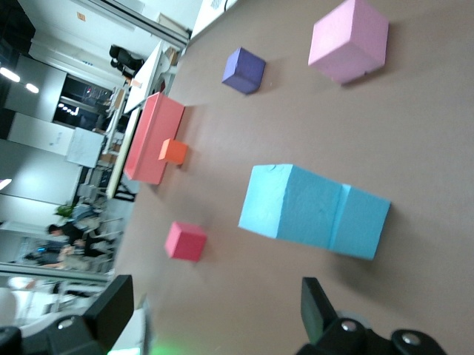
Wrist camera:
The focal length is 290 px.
Prompt: Would you say the orange cube at 173,149 is wider than 15 cm?
Response: nope

Prompt: 10 cm of clearance, enough for the blue block at 292,203?
Response: yep

Prompt: Camera-to-blue block at 292,203 range? No need to be exact. Answer in a sentence.
Response: The distance from the camera to the blue block at 292,203 is 23 cm.

Prompt: What's the span of the blue block at 292,203 along its longest direction? No need to be exact. Answer in a sentence.
Response: Tip to tip, the blue block at 292,203 measures about 14 cm.

